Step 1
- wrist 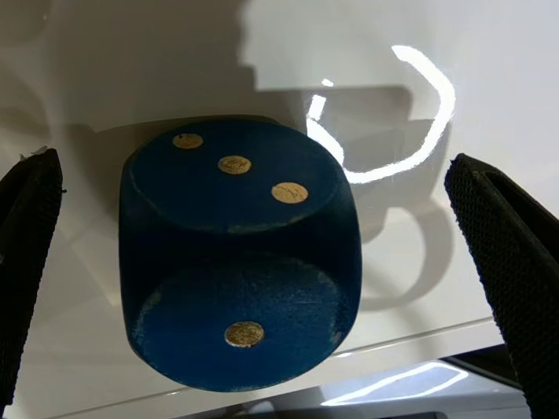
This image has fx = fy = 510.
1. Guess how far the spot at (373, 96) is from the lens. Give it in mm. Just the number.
143
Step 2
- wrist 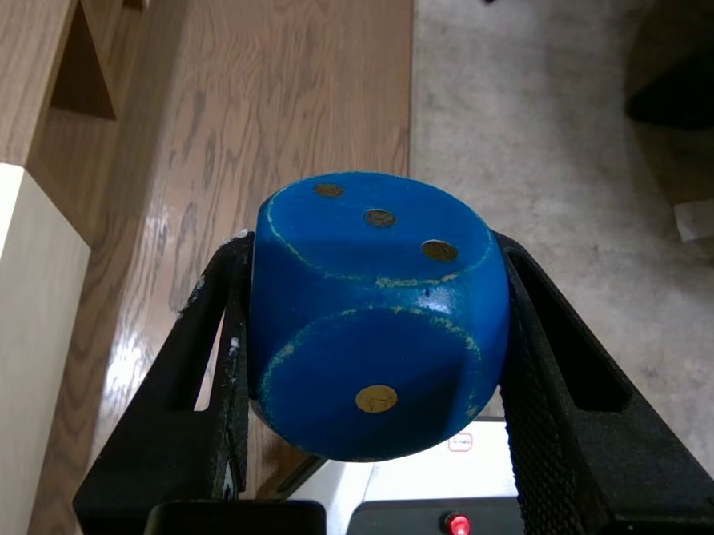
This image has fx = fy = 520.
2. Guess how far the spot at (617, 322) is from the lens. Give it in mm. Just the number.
1033
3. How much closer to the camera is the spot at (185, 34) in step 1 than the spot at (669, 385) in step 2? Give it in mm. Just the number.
918
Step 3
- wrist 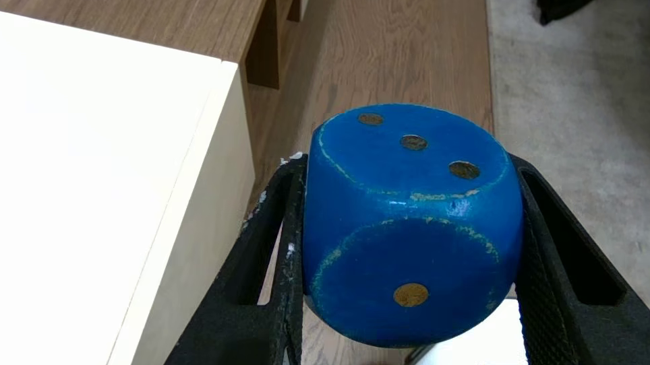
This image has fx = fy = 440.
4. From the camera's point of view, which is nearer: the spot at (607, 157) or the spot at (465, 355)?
spot at (465, 355)
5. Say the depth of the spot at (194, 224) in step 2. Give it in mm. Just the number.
838
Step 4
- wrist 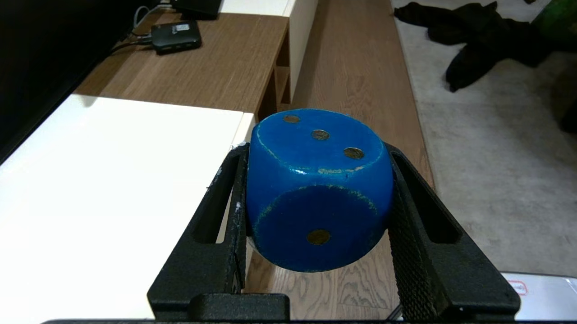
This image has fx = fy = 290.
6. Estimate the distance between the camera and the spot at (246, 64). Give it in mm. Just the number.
627
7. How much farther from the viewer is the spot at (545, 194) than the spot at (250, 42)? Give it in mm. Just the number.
199
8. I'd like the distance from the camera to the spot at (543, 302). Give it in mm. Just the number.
476
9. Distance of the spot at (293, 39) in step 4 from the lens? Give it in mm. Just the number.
853
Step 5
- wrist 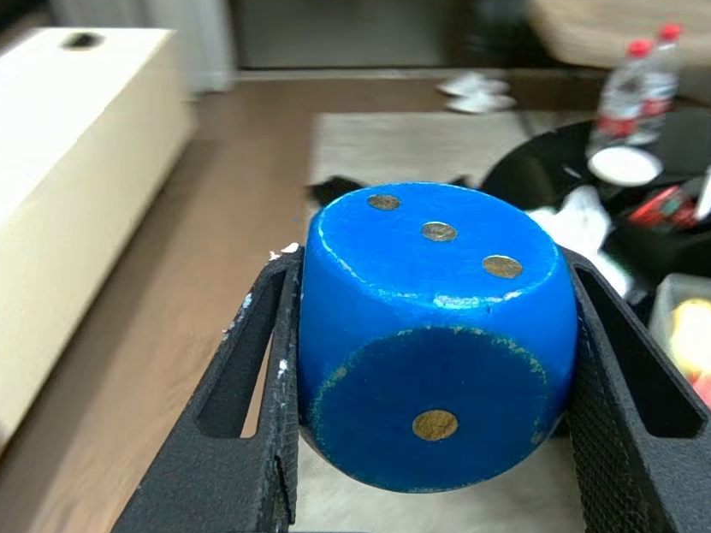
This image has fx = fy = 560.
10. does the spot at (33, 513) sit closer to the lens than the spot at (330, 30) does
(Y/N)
Y
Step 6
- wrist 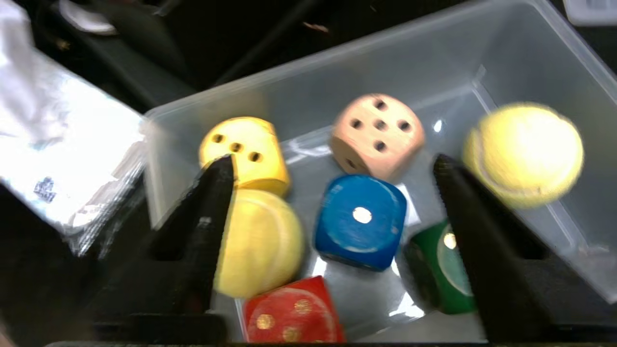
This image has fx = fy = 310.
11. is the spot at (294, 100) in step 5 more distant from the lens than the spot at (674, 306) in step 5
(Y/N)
Y
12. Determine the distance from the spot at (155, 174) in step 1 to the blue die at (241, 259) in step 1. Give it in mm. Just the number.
30
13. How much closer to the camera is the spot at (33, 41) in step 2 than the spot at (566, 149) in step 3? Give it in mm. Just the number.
576
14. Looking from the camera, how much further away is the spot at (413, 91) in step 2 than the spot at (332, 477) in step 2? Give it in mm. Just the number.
422
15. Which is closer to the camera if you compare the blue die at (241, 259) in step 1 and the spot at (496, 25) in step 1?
blue die at (241, 259) in step 1
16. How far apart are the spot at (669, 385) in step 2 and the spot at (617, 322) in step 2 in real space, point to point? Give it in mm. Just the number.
157
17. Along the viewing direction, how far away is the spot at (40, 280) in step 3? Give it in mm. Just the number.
397
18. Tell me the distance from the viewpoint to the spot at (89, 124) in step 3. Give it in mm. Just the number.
455
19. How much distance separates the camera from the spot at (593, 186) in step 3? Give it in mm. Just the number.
954
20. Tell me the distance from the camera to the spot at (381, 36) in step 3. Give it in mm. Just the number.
1103
